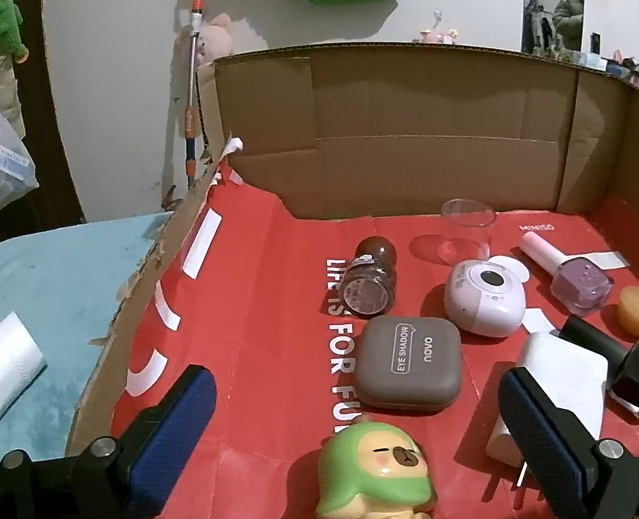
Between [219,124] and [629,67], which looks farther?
[629,67]

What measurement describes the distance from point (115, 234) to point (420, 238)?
0.910ft

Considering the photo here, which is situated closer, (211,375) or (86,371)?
(211,375)

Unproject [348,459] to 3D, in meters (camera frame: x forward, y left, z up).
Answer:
(0.101, -0.008, -0.062)

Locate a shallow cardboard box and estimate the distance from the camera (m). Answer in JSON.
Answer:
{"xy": [417, 127], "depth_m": 0.252}

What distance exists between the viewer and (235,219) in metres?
0.238

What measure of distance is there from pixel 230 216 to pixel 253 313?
0.076m

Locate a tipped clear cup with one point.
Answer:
(468, 228)

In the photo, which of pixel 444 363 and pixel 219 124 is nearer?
pixel 444 363

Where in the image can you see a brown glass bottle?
[373,276]

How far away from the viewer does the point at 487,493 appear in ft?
0.369

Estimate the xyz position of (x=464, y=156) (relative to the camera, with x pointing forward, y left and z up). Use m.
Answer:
(0.263, -0.112, 0.081)

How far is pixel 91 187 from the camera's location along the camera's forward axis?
49.71 inches

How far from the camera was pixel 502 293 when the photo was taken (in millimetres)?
170

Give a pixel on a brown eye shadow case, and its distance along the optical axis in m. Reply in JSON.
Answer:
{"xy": [409, 365], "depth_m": 0.150}

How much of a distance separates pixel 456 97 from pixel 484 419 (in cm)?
21.6

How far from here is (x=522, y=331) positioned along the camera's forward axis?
0.586ft

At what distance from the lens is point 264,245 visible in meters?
0.237

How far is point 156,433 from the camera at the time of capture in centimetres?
7.5

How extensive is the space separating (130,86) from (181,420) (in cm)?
133.0

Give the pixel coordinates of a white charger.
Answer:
[554,394]

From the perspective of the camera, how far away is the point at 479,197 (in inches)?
11.09
